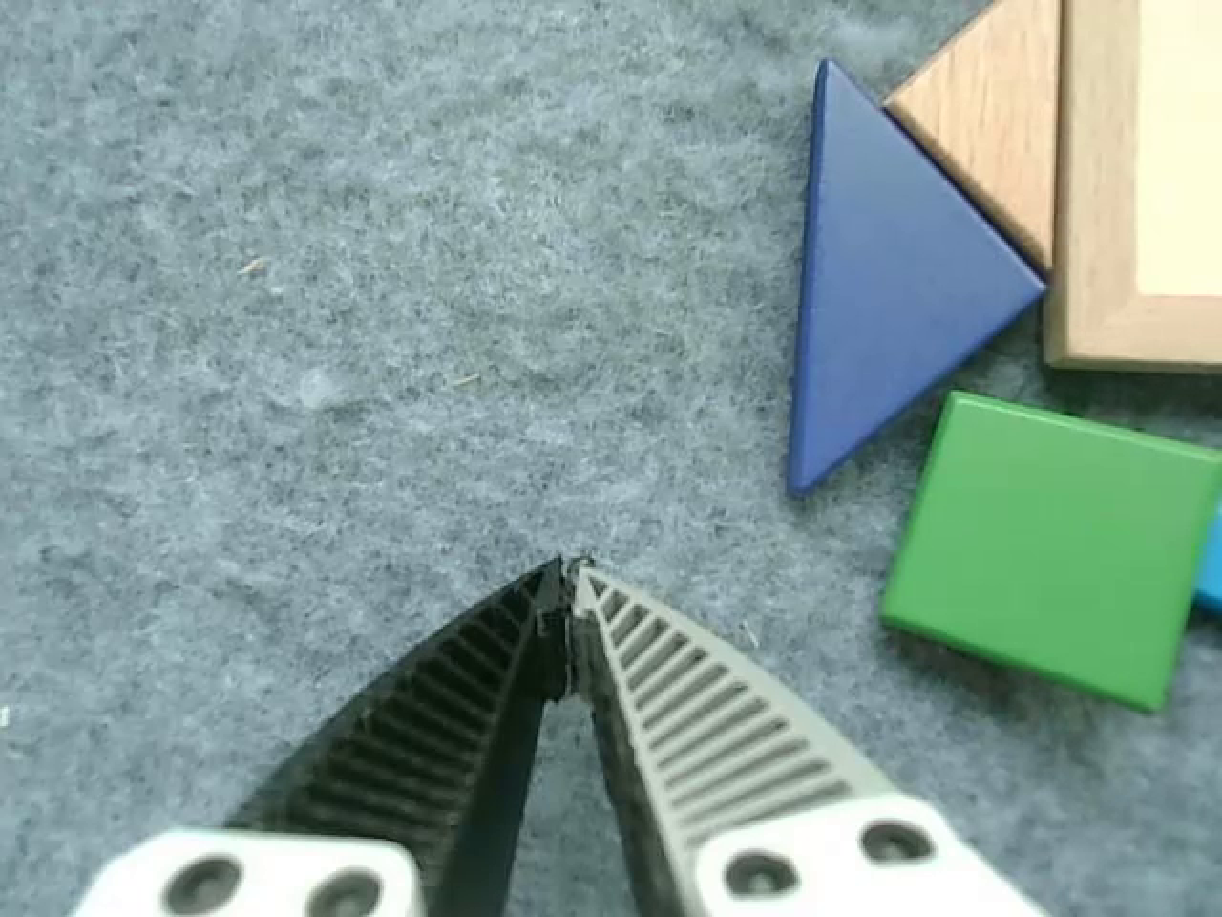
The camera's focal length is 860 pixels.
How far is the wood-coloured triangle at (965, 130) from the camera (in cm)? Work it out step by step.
Real size ≈ 2.0 cm
Endpoints: (907, 129), (1053, 133)
Apparent size = √((1053 − 907)² + (133 − 129)²) = 146 px
Depth = focal length × real size ÷ apparent size = 860 × 2.0 ÷ 146 = 11.8 cm
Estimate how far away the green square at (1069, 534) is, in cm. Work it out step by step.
Real size ≈ 3.4 cm
Endpoints: (1027, 668), (1105, 424)
Apparent size = √((1105 − 1027)² + (668 − 424)²) = 256 px
Depth = focal length × real size ÷ apparent size = 860 × 3.4 ÷ 256 = 11.4 cm
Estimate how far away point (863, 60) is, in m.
0.136
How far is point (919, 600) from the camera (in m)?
0.120
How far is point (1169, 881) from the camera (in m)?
0.122
